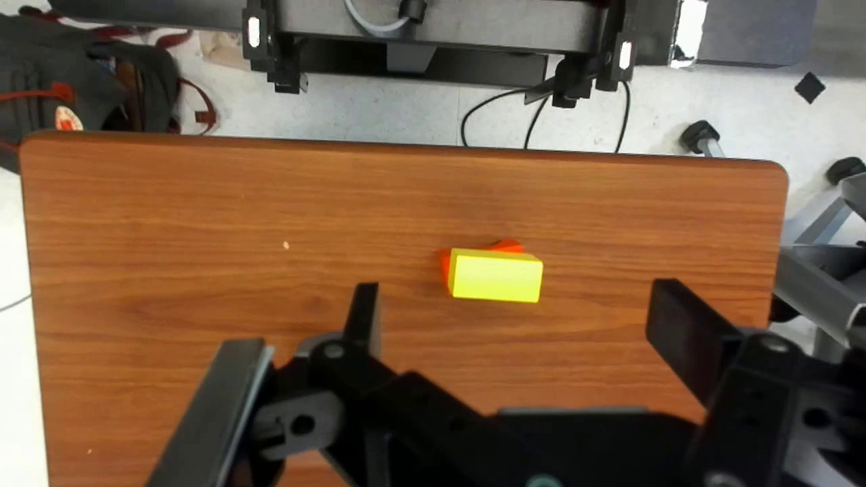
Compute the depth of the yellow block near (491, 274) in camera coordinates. 0.357 m
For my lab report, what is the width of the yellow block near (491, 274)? 0.035 m
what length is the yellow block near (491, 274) 0.067 m
